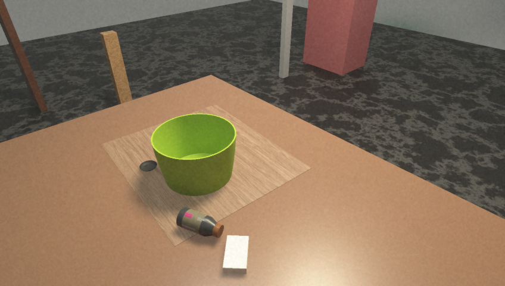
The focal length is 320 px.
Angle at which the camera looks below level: 34 degrees
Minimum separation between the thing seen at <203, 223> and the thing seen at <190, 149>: 0.068 metres
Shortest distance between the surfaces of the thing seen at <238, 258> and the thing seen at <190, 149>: 0.158 metres
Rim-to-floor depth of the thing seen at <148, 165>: 0.007 metres
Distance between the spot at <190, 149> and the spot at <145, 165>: 0.139 metres
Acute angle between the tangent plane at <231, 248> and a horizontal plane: 0 degrees
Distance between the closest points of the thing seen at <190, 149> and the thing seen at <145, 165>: 0.030 metres
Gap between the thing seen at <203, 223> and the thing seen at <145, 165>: 0.216 metres
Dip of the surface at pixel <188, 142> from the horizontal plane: 82 degrees
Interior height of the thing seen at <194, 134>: 0.130 metres
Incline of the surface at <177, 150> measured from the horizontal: 82 degrees
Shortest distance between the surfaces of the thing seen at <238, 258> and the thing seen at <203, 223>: 0.016 metres
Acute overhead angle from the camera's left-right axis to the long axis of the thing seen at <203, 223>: 25 degrees
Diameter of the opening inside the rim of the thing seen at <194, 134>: 0.215 metres
